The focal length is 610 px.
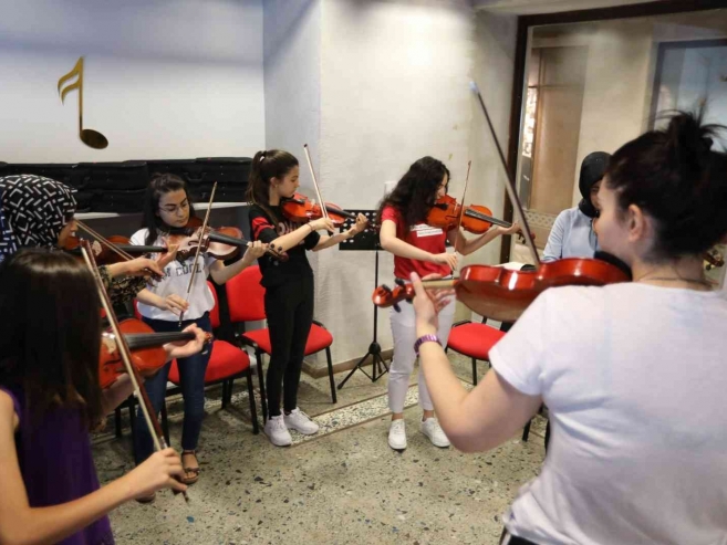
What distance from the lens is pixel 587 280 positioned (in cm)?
120

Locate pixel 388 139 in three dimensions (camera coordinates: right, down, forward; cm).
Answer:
(16, -85, 392)

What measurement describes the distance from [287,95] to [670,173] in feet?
10.5

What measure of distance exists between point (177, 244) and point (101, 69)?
4.76 ft

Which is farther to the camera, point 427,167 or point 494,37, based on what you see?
point 494,37

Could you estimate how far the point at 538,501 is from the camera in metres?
1.06

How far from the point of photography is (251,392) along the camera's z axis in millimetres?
3214

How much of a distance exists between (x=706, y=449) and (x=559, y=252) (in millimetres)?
1832

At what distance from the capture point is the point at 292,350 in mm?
3171

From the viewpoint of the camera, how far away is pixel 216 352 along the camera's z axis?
3133 mm

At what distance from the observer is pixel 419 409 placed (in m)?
3.65

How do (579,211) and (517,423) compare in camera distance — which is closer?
(517,423)

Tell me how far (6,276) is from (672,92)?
372 cm

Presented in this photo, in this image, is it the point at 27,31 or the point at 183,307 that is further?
the point at 27,31

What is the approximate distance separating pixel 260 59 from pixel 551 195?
222cm

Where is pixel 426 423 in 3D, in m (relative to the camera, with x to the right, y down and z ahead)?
(0.34, 0.82, 3.32)

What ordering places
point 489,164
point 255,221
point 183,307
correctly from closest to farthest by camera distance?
1. point 183,307
2. point 255,221
3. point 489,164

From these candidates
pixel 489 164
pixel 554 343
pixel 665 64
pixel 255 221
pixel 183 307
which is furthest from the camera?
pixel 489 164

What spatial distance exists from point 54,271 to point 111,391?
43 cm

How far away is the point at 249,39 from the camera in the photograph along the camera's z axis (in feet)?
12.9

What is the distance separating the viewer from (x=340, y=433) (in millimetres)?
3327

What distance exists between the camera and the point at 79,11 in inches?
130

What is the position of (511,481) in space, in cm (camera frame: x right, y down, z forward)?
(71, 100, 294)
